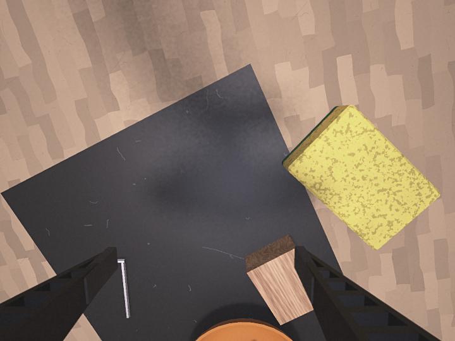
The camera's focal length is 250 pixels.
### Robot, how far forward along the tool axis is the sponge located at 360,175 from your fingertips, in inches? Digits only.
3.3

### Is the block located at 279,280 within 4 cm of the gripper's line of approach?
No.

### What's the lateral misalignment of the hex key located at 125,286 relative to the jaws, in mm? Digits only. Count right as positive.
-98

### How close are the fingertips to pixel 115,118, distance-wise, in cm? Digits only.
16.7

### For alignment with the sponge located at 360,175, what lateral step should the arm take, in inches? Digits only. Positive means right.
4.7

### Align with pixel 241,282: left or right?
right

